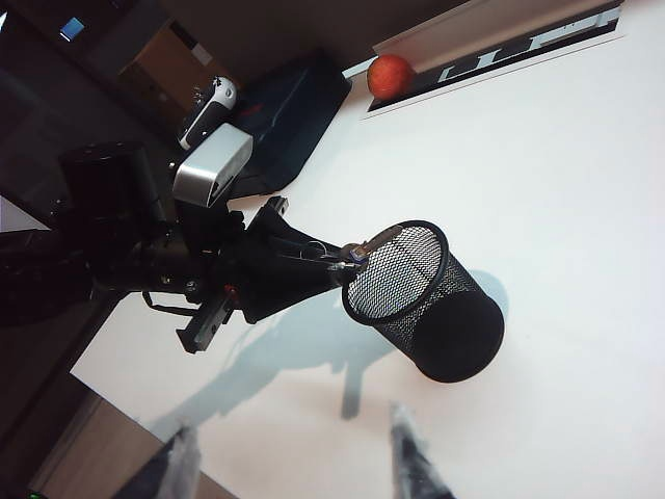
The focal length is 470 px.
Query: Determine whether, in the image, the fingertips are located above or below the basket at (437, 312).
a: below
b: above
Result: a: below
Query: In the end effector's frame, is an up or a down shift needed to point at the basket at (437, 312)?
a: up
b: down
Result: b: down
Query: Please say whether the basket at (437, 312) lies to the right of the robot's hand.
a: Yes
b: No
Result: a: Yes
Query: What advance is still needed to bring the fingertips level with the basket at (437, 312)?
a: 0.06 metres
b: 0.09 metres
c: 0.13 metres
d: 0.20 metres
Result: d: 0.20 metres
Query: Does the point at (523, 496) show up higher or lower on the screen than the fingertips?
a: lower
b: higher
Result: a: lower
